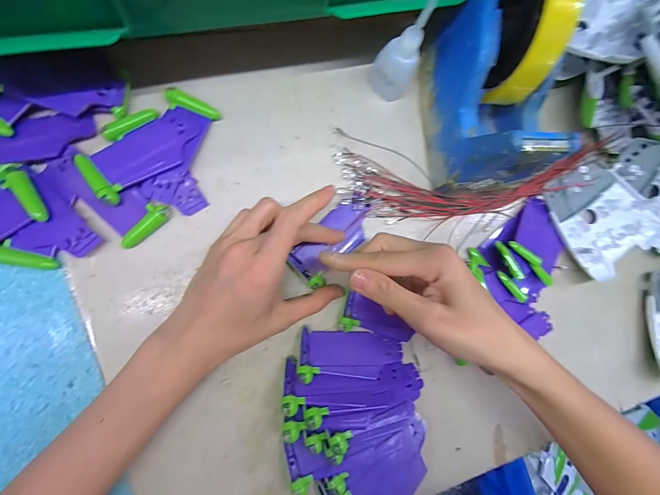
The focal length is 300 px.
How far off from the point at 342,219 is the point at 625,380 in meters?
0.332

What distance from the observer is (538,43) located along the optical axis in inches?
7.87

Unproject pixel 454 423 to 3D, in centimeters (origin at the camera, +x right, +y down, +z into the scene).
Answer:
(11.3, 15.9, 27.3)

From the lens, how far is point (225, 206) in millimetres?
258

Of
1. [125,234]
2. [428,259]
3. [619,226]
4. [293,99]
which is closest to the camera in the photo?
[428,259]

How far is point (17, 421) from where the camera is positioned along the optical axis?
0.708ft

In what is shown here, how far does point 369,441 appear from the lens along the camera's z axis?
239mm

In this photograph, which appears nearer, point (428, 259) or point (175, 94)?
point (428, 259)

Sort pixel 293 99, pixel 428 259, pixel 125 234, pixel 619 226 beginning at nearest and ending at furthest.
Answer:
pixel 428 259 → pixel 125 234 → pixel 293 99 → pixel 619 226

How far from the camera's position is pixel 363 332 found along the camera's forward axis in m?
0.267

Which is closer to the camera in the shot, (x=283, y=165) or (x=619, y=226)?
(x=283, y=165)

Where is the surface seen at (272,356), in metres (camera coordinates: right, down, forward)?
(-0.048, 0.092, 0.254)

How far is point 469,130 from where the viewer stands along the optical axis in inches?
9.66

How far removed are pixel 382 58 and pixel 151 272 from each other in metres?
0.262

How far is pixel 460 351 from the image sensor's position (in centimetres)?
19.2

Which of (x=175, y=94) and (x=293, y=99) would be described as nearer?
(x=175, y=94)

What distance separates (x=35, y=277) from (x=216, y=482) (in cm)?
20.9

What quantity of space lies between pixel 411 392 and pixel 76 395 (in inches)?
10.22

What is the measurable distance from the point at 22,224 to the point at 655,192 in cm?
57.2

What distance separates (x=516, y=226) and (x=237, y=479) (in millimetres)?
326

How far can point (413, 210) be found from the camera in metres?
0.281

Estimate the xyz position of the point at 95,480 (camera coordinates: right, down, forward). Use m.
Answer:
(-0.142, 0.141, 0.183)

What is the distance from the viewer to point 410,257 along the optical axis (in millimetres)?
209
